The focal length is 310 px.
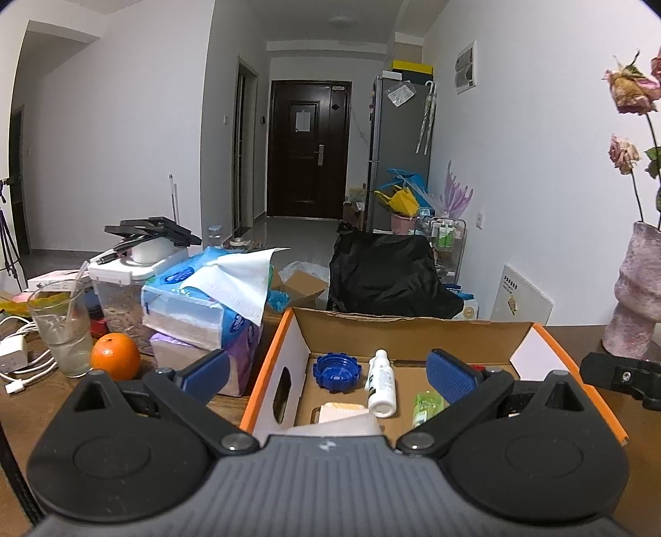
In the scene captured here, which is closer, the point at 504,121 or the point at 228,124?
the point at 504,121

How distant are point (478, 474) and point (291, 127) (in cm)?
476.4

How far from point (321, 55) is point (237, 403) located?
15.769 feet

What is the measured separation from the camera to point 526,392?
0.265 feet

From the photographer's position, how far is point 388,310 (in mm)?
1393

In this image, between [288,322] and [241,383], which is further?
[288,322]

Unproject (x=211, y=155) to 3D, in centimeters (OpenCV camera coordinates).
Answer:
(-107.4, -109.7, 253.0)

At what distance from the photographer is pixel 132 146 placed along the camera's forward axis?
2.186 m

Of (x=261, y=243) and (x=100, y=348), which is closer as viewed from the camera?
(x=100, y=348)

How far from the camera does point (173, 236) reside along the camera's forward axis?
1.103 ft

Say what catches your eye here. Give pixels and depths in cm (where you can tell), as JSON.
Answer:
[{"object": "blue ridged cap", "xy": [337, 370], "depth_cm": 33.7}, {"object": "white bottle", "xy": [382, 388], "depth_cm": 30.0}, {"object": "pale packet", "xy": [343, 413], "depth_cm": 25.4}, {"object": "lidded container", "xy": [124, 289], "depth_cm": 31.3}, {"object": "glass", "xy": [62, 331]}, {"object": "green bottle", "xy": [426, 407], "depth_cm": 27.1}]

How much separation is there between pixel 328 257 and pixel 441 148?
4.892 ft

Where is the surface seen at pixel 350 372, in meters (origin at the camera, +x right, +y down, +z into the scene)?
(0.024, 0.108, 0.333)

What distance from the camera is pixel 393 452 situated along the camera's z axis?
0.056 meters

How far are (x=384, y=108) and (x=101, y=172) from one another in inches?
108.76

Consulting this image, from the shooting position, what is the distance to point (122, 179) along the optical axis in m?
2.287

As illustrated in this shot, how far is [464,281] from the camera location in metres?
1.842

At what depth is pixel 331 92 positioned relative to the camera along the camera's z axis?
3997 millimetres
